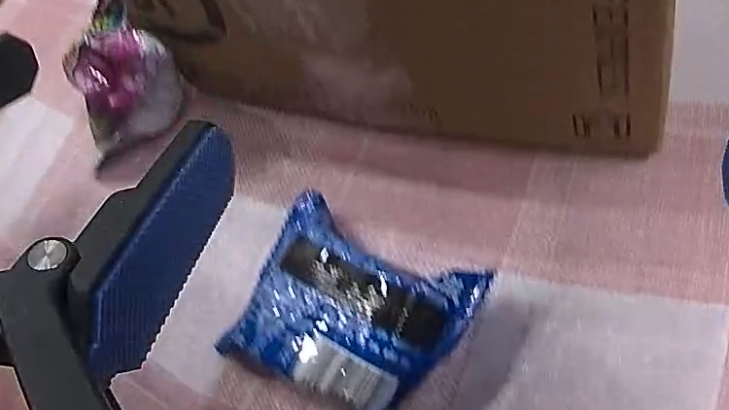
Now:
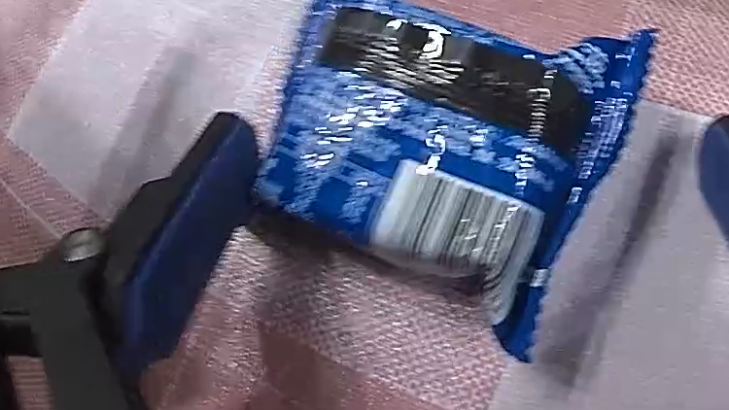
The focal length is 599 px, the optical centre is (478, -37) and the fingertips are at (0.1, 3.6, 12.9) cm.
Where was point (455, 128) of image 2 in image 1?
[349, 321]
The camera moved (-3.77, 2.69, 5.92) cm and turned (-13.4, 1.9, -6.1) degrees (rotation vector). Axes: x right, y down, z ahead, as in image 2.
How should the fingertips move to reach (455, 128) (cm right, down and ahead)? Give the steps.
Match in image 1: (349, 321)
Lens distortion: too large to triangulate
Depth by eye ≈ 10.3 cm
Right of the camera = (x - centre x) · depth / focal length = (455 - 478) · 10.3 / 599 = -0.4 cm
Down from the camera = (y - centre y) · depth / focal length = (128 - (-37)) · 10.3 / 599 = 2.8 cm
From the fingertips = (right, down, depth) - fingertips = (-0.4, 2.8, 10.3) - (0.1, 3.6, 12.9) = (-0.5, -0.8, -2.6) cm
Between the fingers? maybe
